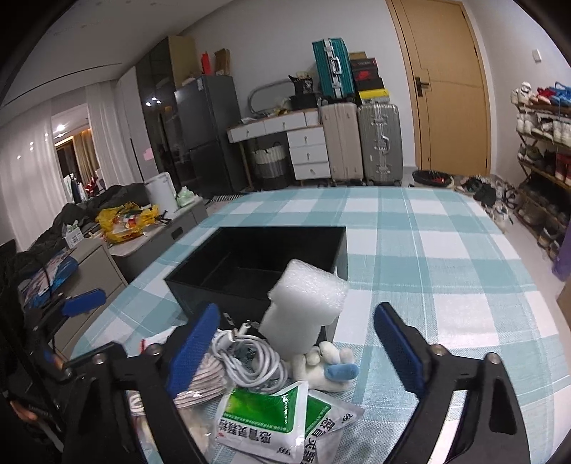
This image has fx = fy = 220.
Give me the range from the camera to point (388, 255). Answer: It's roughly 30 centimetres from the lens.
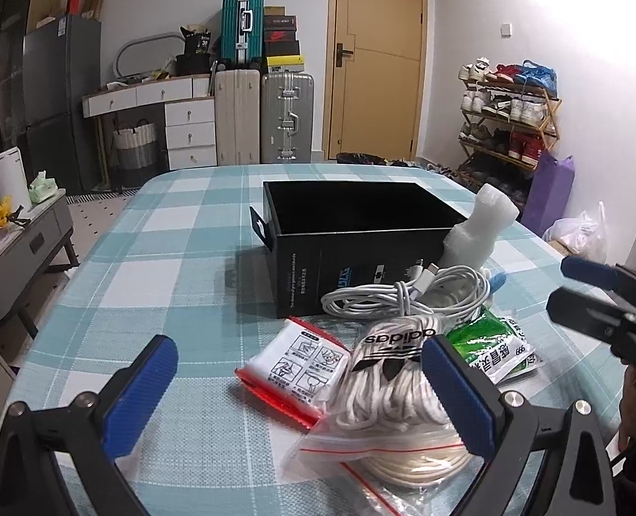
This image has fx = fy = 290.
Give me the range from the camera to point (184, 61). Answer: It's roughly 142 centimetres from the lens.
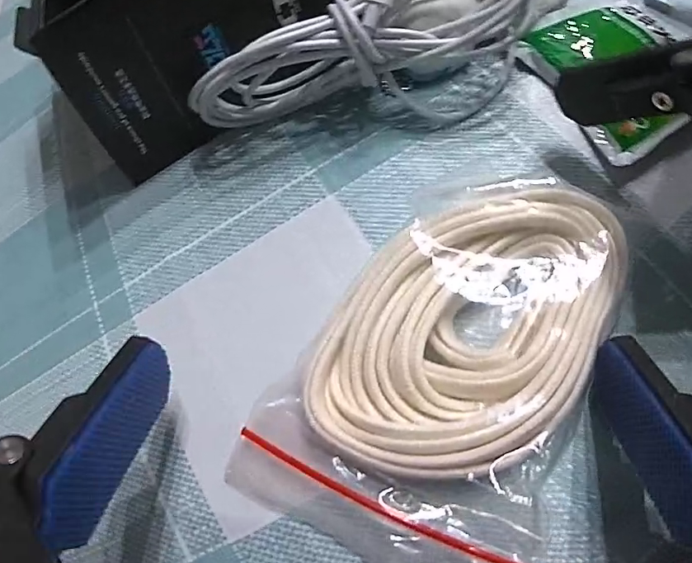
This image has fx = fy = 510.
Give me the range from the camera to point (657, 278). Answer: It's roughly 12 centimetres from the lens.
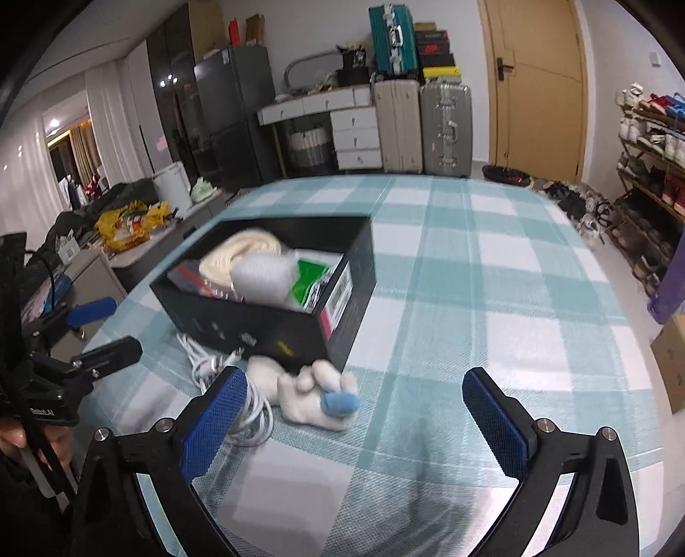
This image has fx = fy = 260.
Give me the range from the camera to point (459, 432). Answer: It's roughly 14 centimetres from the lens.
